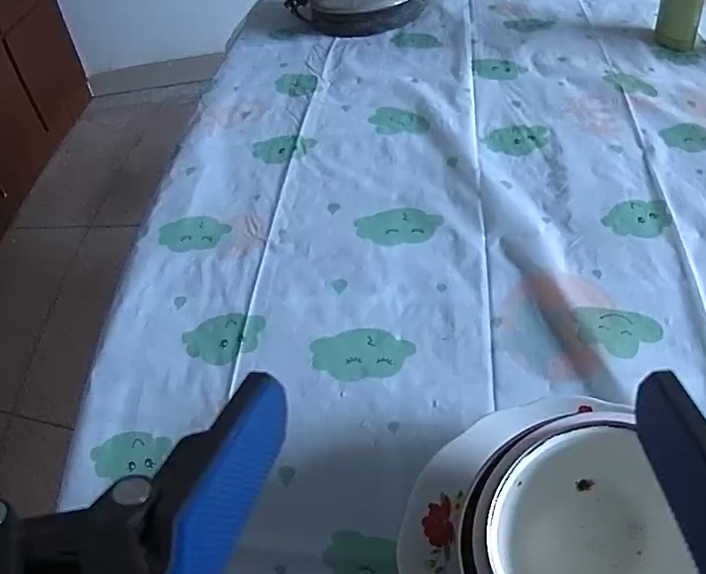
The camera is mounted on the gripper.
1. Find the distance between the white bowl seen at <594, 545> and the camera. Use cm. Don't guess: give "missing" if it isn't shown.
About 24.0 centimetres.
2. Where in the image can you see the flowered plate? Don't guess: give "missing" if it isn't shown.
<439, 527>
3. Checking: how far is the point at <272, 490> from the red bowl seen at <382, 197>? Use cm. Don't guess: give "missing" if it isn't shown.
missing
